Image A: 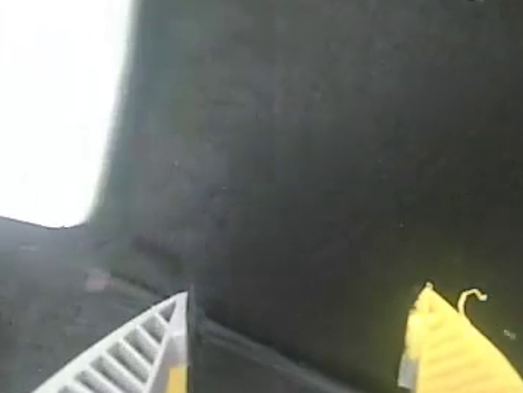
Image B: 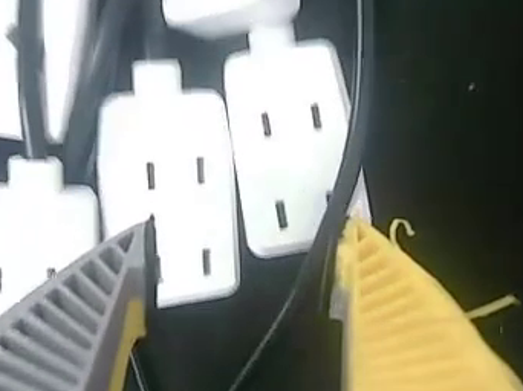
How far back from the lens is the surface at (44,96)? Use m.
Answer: 0.159
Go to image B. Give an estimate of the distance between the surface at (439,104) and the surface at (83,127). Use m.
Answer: 0.090
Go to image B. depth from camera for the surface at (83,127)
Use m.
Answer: 0.160
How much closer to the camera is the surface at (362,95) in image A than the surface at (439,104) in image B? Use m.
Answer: 0.045
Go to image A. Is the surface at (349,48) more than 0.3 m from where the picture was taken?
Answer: No
